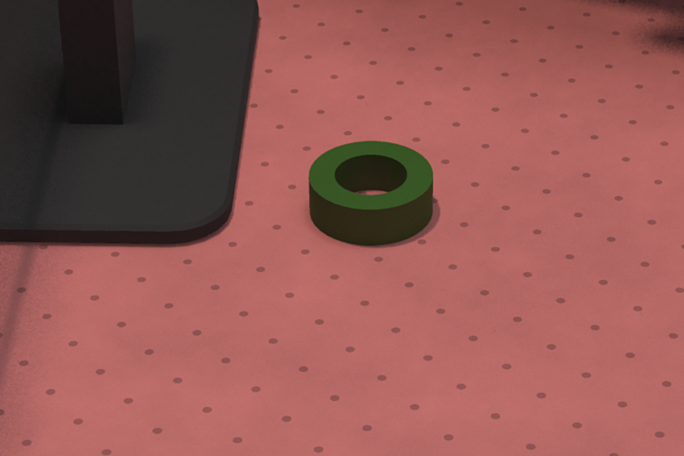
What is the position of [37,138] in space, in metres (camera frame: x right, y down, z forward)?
(-0.139, -0.041, 1.112)

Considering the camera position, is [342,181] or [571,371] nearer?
[571,371]

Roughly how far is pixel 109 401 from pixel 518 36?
13.20 inches

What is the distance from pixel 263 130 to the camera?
1.134 metres

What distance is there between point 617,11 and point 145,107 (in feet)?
0.823

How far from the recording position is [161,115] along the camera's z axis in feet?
3.697

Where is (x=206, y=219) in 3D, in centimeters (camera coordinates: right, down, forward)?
(-5.9, -0.4, 105.8)

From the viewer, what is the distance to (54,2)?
1.215m

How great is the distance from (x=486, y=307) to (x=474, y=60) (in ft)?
0.660

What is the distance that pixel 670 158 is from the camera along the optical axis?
110.9 cm

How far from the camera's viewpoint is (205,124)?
112.0cm

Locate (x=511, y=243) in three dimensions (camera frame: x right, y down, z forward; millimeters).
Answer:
(74, 7, 1056)

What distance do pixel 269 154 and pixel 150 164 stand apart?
0.190ft

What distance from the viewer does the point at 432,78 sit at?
116.9 centimetres

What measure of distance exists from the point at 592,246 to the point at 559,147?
79 mm

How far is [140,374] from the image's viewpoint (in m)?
0.984

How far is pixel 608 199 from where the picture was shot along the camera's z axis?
3.552ft

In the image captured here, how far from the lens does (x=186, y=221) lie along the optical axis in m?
1.055

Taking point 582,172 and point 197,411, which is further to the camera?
point 582,172

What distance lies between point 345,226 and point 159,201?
0.274 ft
